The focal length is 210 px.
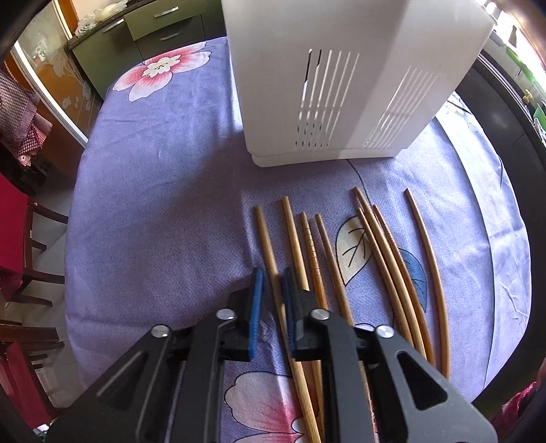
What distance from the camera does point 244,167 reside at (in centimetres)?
15.2

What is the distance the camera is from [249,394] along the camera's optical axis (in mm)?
103

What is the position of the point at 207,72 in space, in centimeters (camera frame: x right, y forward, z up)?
(-7.7, 19.7, 18.2)

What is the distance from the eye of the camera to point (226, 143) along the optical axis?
0.522 feet

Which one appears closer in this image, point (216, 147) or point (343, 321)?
point (343, 321)

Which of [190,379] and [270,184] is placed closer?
[190,379]

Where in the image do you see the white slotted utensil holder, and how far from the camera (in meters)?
(328, 85), 0.081 meters

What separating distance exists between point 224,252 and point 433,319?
0.169 meters

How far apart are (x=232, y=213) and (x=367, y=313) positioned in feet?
0.375

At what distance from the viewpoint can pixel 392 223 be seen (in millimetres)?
139

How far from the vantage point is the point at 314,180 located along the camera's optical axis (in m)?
0.149

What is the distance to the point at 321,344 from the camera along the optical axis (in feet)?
0.217

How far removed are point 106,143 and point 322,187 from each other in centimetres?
23.2

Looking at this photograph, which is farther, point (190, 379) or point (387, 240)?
point (387, 240)

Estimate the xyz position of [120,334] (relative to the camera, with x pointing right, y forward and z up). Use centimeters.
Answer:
(-11.4, 11.2, -8.5)

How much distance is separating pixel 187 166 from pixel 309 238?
0.109m

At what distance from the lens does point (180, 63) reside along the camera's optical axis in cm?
21.1

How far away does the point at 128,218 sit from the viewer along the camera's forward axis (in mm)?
141
